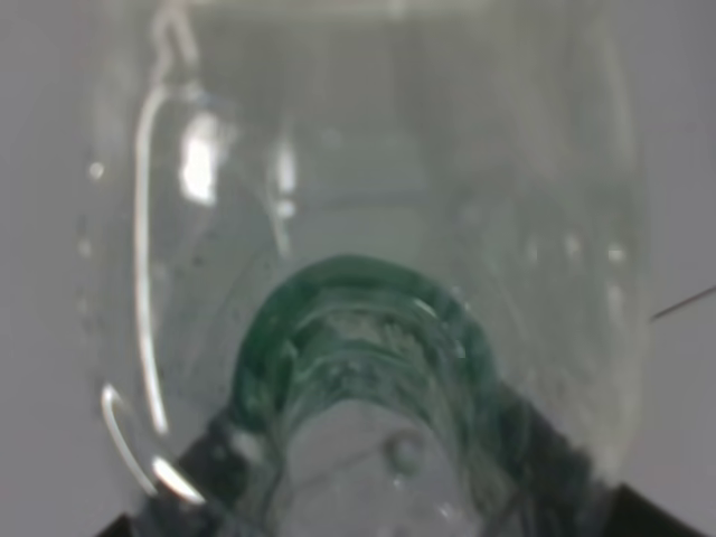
Q: camera to pixel x=689, y=152 distance pls
A: ~41.0 centimetres
Q: Measured from the camera, is pixel x=13, y=465 farther than pixel x=694, y=356? Yes or no?
A: no
Q: Depth estimate for pixel x=691, y=49, please.
A: ~39.1 centimetres
Q: camera to pixel x=679, y=501 distance pls
A: ~51.3 centimetres
Q: what is distance of pixel x=684, y=451 to the camera
A: ~50.6 centimetres
Q: is pixel x=7, y=500 further away than 84 centimetres from cam
Yes or no?
A: no
Q: Could you tell me how far apart pixel x=13, y=465 and pixel x=689, y=152 really are?
A: ~41.6 centimetres
